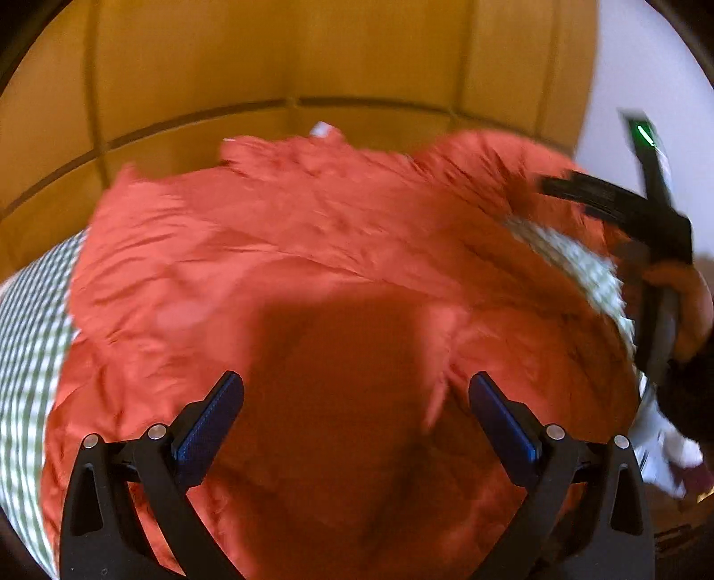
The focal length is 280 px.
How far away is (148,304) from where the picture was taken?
15.3 centimetres

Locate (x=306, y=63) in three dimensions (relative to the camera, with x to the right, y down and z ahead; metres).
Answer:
(-0.094, -0.433, 0.364)

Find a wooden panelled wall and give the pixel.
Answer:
[268, 67]

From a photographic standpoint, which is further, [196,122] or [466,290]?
[196,122]

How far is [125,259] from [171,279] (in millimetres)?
61

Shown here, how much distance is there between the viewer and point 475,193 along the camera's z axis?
0.32 m

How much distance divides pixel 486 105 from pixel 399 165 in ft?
1.51

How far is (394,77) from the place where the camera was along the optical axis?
1.452 feet

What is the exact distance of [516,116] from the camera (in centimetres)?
60.0

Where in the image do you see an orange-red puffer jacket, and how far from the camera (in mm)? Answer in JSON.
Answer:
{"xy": [312, 267], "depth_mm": 178}

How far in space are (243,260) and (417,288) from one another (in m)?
0.13

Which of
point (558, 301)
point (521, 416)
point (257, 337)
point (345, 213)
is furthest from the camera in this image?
point (345, 213)

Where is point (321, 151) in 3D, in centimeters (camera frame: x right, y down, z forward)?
(-5.3, -22.4, 37.6)

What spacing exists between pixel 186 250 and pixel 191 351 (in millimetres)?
91

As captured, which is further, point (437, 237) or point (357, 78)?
point (357, 78)

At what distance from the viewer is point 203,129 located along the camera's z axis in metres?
0.37

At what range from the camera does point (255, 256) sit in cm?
18.5

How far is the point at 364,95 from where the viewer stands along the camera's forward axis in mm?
453

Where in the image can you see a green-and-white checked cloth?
(26, 356)

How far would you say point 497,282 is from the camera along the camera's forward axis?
0.710 feet
